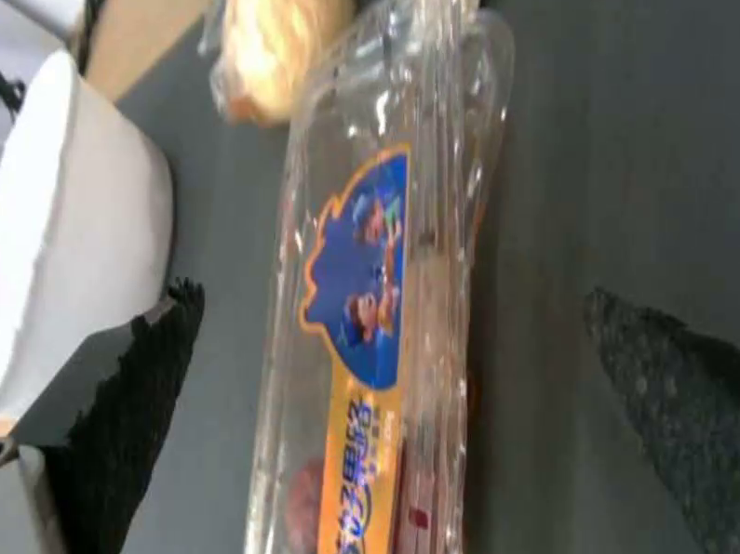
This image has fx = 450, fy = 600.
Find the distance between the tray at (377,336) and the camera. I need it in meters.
0.180 m
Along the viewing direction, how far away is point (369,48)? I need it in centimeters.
22.3 cm
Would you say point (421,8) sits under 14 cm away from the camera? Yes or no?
no
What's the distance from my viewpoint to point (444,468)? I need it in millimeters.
153 mm
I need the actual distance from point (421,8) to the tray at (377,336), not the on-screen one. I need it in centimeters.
11.4 cm
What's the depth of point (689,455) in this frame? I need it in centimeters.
8.7 cm
